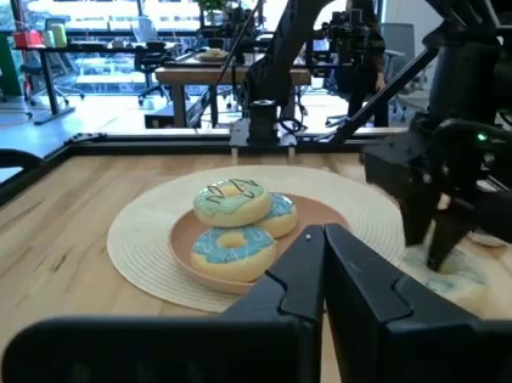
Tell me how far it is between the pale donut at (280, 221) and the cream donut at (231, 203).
roughly 66mm

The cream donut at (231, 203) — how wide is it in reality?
Probably around 80mm.

